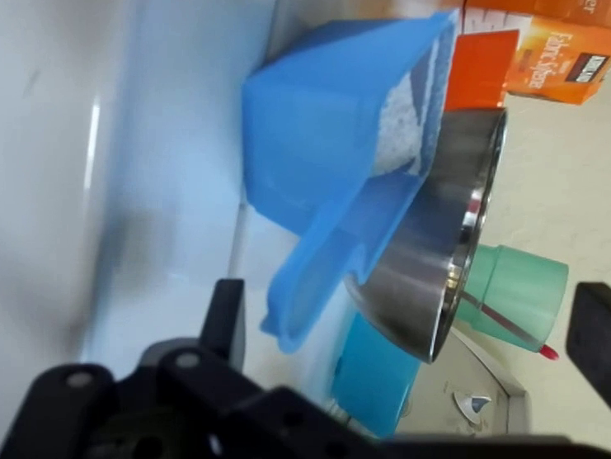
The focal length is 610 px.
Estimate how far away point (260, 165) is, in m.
0.18
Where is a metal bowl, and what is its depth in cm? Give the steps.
Position in the image: (407, 295)
Edges: (385, 336), (472, 110)
Size in pixels = sqrt((472 - 385)**2 + (336 - 110)**2) = 242 px
True size ~ 10.3 cm
Distance from the camera = focal length * true size / size in pixels = 610 * 10.3 / 242 = 26.0 cm
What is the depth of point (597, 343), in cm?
14.3
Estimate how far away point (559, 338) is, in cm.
76.7
